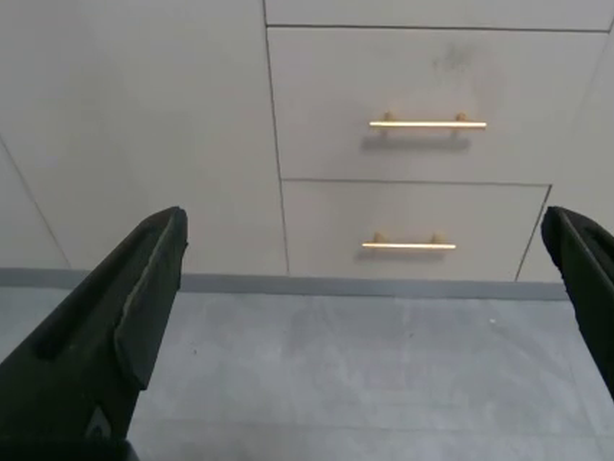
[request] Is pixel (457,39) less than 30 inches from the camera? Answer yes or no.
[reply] yes
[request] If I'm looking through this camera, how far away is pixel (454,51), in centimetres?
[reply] 56 centimetres
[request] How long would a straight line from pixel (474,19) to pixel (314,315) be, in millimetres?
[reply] 590 millimetres
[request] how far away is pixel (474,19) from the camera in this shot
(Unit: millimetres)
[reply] 532 millimetres
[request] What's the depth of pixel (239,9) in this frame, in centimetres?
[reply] 55 centimetres
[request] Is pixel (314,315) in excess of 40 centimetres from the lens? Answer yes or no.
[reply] yes
